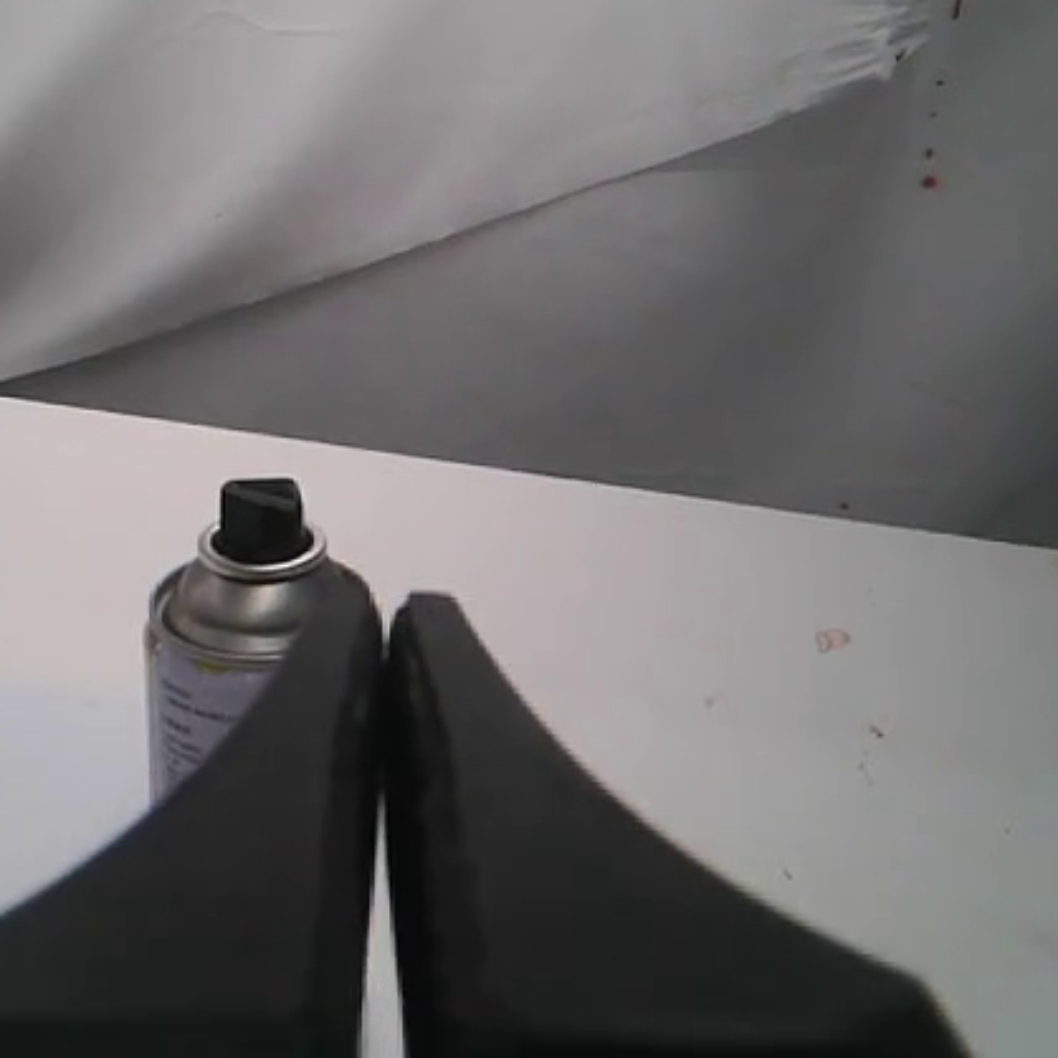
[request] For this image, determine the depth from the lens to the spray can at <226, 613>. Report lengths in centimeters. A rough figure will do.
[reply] 29 cm.
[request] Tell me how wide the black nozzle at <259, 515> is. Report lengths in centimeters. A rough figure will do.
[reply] I'd estimate 2 cm.
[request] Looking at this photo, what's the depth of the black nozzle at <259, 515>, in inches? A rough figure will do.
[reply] Approximately 12 in.
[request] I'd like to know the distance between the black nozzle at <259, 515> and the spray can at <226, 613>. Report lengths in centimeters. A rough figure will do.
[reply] It comes to 3 cm.
